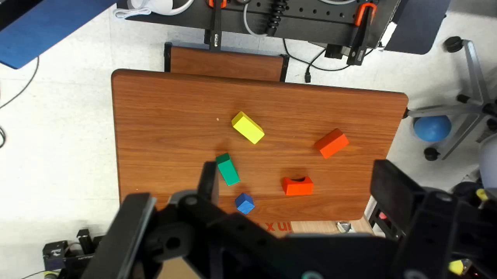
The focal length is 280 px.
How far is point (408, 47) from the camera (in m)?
0.62
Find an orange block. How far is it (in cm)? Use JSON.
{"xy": [332, 143], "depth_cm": 61.3}
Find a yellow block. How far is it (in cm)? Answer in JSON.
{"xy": [249, 129], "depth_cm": 56.0}
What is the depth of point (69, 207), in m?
1.45
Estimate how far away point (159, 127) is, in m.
0.55
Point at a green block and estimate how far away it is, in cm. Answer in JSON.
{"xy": [228, 170], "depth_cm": 56.8}
